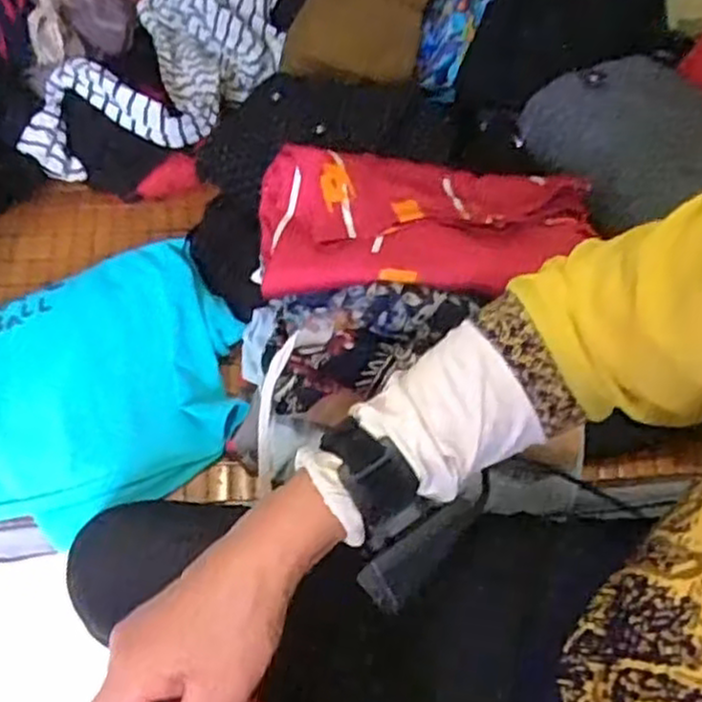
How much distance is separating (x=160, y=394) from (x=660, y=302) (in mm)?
454

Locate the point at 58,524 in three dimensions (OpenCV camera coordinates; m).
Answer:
(-0.243, 0.145, 0.619)

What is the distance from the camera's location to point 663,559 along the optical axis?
0.299 meters

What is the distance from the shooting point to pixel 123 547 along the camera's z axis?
0.554 meters

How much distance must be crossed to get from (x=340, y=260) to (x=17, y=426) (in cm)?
32.2

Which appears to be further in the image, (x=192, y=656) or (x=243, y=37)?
(x=243, y=37)

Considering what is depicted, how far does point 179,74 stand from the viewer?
2.858 ft

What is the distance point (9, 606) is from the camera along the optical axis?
3.128 ft

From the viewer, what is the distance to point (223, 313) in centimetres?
69.3

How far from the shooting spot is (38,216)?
822mm

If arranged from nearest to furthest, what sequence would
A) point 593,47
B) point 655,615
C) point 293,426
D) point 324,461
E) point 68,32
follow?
point 655,615, point 324,461, point 293,426, point 68,32, point 593,47

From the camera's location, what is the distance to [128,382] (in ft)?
2.184

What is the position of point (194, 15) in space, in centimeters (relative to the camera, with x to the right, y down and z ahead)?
(-18.8, -39.8, 93.0)

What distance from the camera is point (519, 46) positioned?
95.0cm

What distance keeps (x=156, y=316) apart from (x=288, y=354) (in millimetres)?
160

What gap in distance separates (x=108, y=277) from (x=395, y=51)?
0.478 meters

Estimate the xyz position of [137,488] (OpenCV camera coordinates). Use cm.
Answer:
(-17.8, 11.5, 62.4)

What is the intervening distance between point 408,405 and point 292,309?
0.207 metres

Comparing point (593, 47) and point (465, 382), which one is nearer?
point (465, 382)

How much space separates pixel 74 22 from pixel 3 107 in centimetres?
12.9

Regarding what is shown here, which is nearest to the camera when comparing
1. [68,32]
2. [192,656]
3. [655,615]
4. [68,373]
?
[655,615]

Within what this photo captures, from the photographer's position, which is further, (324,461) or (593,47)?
(593,47)

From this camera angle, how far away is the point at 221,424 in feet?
2.113
